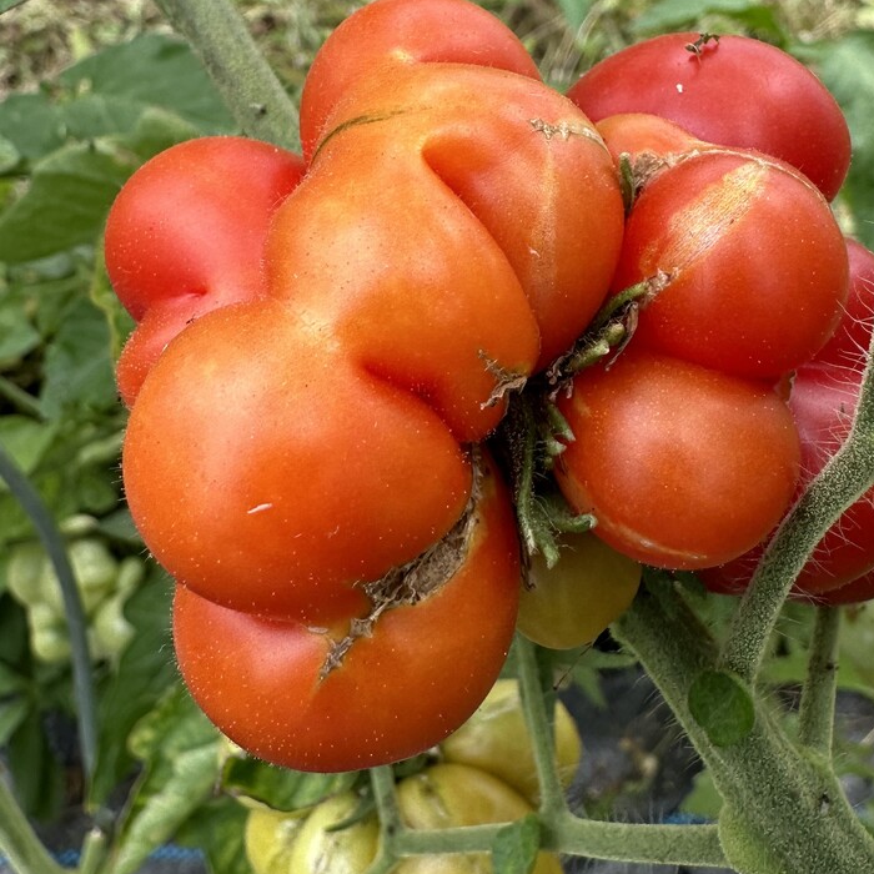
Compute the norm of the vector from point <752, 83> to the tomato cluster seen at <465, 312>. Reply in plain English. The estimated distance from the tomato cluster seen at <465, 312> to point <752, 83> is 0.066 m.
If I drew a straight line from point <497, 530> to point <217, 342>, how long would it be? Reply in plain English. From point <497, 530> to point <217, 342> it is 0.045 m.
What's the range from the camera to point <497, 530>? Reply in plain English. In camera coordinates, point <497, 530> has a depth of 0.223 m.
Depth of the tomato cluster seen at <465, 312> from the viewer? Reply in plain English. The camera is separated from the tomato cluster seen at <465, 312> by 0.203 m.
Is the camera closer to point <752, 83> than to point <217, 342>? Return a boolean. false
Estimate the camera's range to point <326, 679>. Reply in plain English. From the lens, point <326, 679> is about 0.212 m away.
